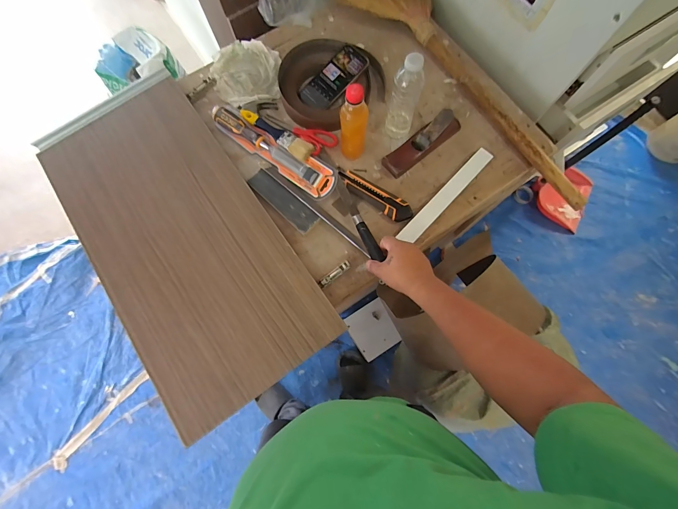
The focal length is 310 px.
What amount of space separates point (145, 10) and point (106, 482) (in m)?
2.262

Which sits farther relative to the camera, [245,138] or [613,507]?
[245,138]

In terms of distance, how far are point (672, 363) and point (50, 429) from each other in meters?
2.494

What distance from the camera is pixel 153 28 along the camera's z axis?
5.491ft

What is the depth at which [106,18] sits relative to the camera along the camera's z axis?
1.723 m

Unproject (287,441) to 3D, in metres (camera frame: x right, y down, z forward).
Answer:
(-0.054, 0.196, 0.322)

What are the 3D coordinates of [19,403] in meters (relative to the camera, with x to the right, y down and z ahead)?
(-1.323, 0.617, 1.274)

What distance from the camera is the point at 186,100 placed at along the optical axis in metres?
0.698

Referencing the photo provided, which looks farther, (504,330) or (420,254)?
(420,254)

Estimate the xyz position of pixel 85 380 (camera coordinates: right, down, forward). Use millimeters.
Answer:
(-1053, 523, 1276)

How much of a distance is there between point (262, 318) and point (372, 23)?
0.753 metres

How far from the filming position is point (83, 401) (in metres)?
1.254

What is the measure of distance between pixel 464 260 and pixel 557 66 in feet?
2.710

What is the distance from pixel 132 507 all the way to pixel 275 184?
1.397 m

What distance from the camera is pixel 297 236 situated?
63.1cm

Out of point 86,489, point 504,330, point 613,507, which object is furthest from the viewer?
point 86,489

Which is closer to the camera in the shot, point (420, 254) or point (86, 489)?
point (420, 254)

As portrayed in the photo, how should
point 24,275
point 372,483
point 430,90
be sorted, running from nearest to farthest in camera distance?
point 372,483 → point 430,90 → point 24,275

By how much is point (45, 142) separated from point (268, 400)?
41.44 inches

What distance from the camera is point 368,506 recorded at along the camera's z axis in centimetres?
21.5

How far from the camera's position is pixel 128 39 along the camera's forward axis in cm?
114.4

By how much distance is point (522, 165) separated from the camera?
26.59 inches

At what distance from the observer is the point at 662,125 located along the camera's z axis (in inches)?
59.57
